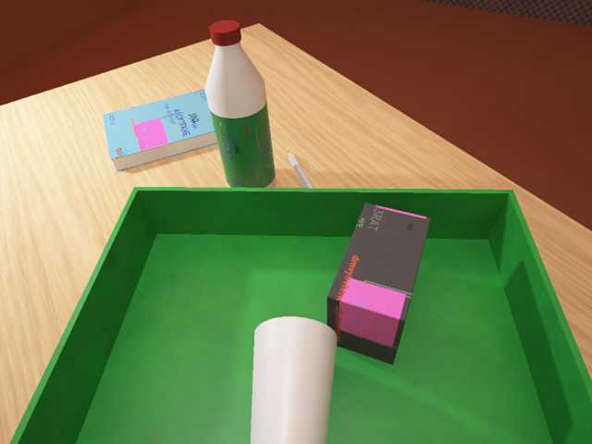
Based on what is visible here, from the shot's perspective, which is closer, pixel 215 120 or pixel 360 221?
pixel 360 221

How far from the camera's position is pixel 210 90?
441 mm

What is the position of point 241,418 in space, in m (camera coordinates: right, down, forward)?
(-0.046, 0.168, 0.356)

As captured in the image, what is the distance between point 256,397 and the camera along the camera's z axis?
12.37 inches

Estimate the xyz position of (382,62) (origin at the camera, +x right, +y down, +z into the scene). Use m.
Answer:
(0.520, -0.959, 2.503)

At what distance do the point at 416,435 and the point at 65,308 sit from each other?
0.369 m

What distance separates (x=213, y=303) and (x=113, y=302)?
0.316 ft

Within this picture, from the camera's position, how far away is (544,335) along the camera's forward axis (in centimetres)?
34.6

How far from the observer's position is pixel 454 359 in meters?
0.381

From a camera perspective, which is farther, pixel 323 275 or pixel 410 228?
pixel 323 275

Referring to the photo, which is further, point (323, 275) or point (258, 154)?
point (258, 154)

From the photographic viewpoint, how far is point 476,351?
38.5 centimetres

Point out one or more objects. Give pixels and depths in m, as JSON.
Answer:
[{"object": "book", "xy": [158, 129], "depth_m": 0.621}, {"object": "bottle", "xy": [239, 111], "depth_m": 0.444}, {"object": "box", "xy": [376, 281], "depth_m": 0.346}]

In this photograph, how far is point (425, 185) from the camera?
0.543m

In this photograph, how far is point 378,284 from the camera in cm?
34.4

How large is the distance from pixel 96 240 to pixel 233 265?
0.180 m

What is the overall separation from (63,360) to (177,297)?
0.129 m

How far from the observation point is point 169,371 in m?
0.388
